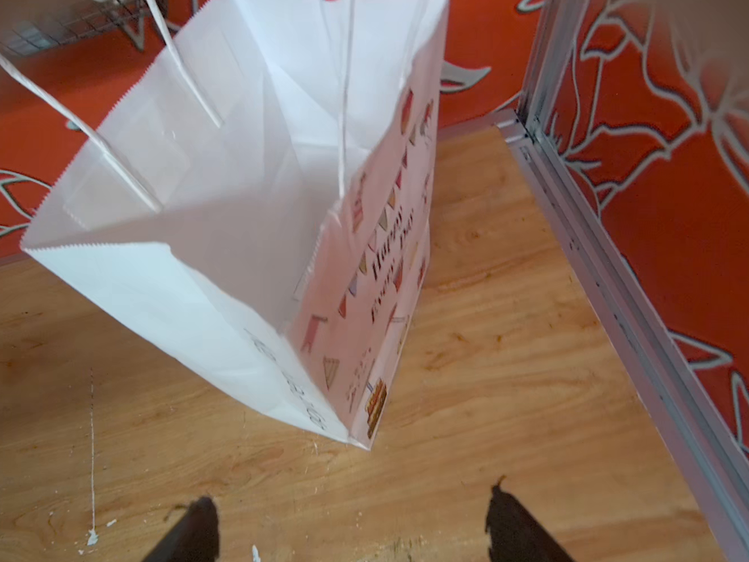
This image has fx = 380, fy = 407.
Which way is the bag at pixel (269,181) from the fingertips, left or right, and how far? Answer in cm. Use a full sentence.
To line the gripper up with the bag at pixel (269,181), it needs to move 7.9 cm to the left.

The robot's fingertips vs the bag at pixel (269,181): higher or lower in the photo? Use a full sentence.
The robot's fingertips are lower in the photo.

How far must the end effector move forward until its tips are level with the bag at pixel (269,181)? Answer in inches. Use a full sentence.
The gripper's remaining advance to be level with the bag at pixel (269,181) is 11.2 in.

